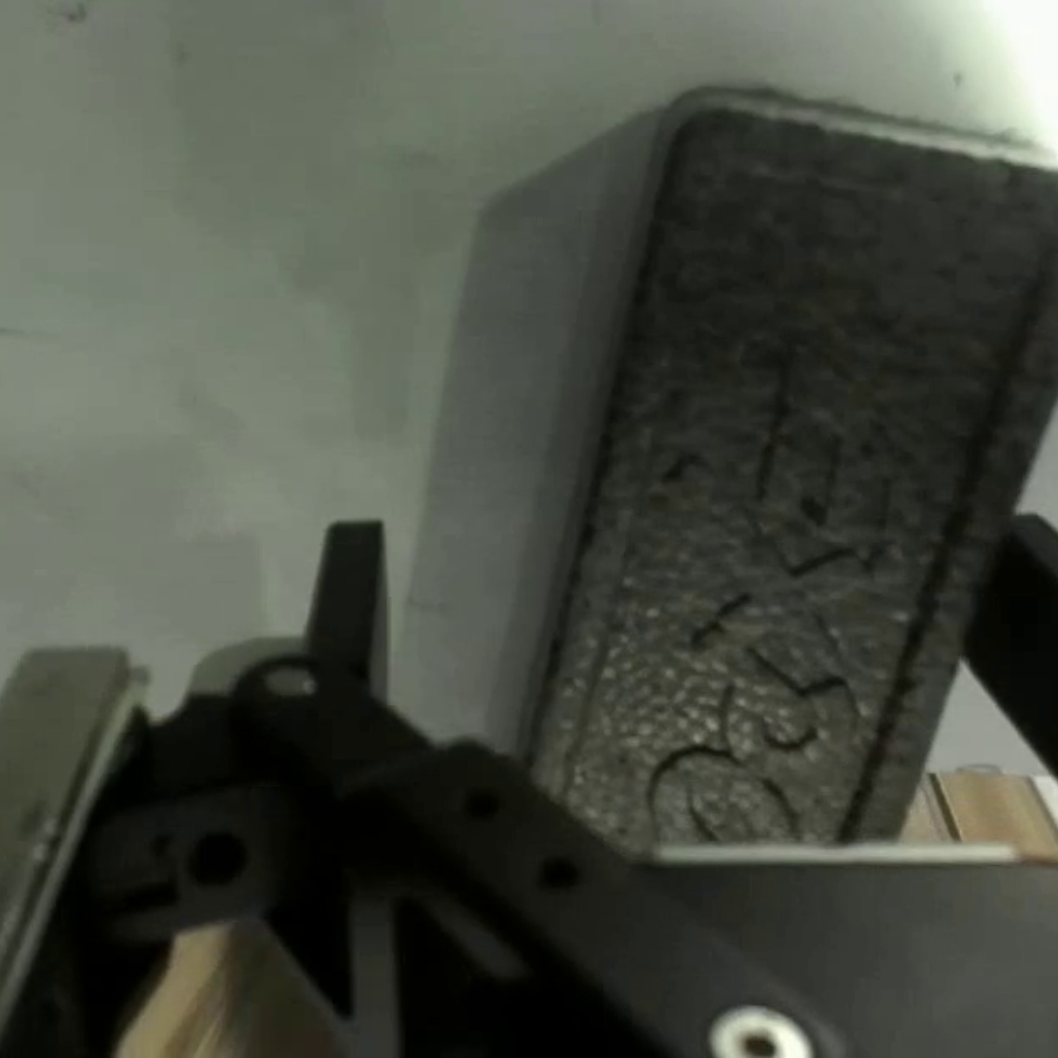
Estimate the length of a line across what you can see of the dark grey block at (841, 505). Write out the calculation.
True span ≈ 4.9 cm
Edges: (597, 443), (994, 545)
Span in pixels = √((994 - 597)² + (545 - 443)²) = 410 px
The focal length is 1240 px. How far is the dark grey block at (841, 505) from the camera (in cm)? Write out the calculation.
Distance from the camera = focal length · true span / span in pixels = 1240 · 4.9 / 410 = 14.8 cm
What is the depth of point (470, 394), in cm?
18.1
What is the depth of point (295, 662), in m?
0.118
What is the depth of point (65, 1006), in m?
0.089
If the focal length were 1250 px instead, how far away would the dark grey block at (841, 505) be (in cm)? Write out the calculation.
Distance from the camera = focal length · true span / span in pixels = 1250 · 4.9 / 410 = 14.9 cm
